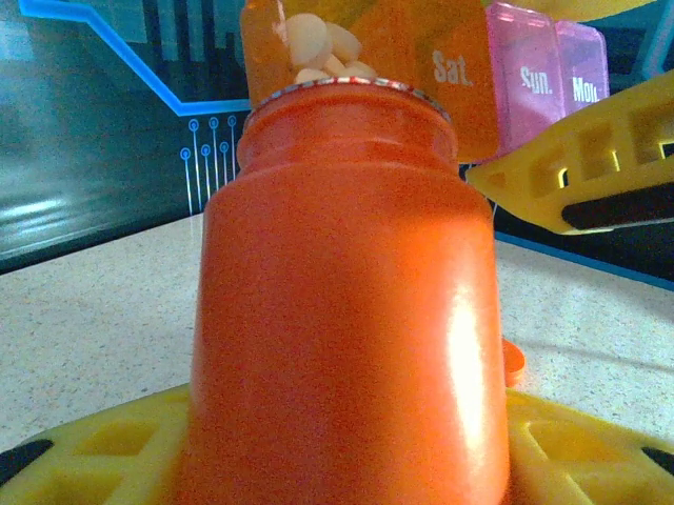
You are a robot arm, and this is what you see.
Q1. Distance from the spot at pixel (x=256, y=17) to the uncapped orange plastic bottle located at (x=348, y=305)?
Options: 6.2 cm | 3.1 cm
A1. 6.2 cm

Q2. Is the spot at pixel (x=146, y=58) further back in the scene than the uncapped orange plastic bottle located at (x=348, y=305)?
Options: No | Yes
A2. Yes

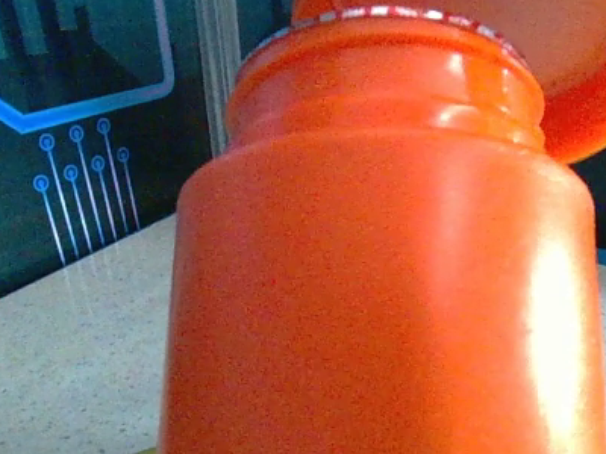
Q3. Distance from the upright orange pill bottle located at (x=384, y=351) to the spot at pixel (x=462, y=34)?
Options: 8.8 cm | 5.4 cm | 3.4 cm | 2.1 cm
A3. 3.4 cm

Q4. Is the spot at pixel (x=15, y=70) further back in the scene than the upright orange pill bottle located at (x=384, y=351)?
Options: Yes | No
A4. Yes

